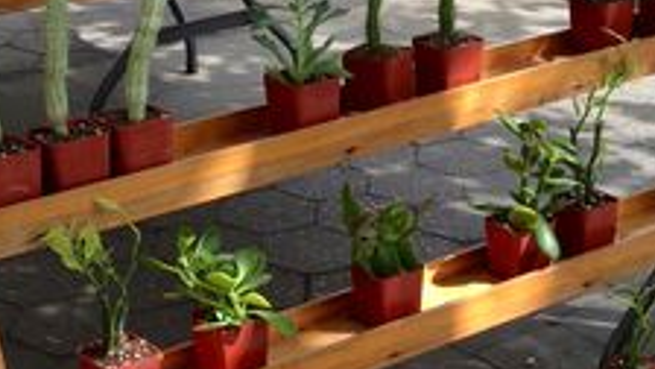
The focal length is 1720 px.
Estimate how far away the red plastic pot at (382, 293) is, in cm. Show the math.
Edges: (348, 297), (423, 296)
Real span ≈ 11.7 cm
Apparent span = √((423 - 348)² + (297 - 296)²) = 75 px
Depth = focal length · real span / apparent span = 1720 · 11.7 / 75 = 268.3 cm
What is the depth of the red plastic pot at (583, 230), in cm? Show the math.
Edges: (554, 226), (619, 226)
Real span ≈ 11.0 cm
Apparent span = 619 - 554 = 65 px
Depth = focal length · real span / apparent span = 1720 · 11.0 / 65 = 291.1 cm
